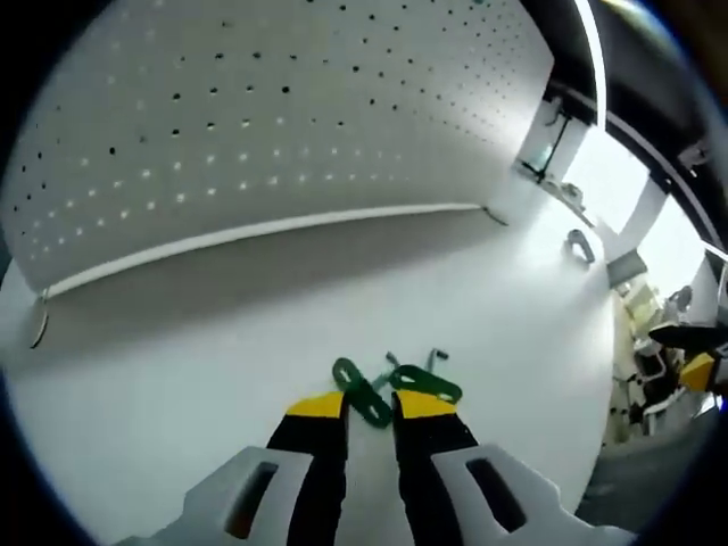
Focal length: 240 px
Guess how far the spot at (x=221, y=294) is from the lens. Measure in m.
Approximately 0.147 meters.
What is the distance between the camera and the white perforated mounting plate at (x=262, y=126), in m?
The camera is 0.136 meters from the white perforated mounting plate at (x=262, y=126).
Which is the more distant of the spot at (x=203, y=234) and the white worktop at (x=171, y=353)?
It's the spot at (x=203, y=234).
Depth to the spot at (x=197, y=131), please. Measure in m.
I'd estimate 0.109 meters.
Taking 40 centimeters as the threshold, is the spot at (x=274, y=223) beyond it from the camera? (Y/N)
N.
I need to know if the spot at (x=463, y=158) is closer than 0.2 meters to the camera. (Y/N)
N.
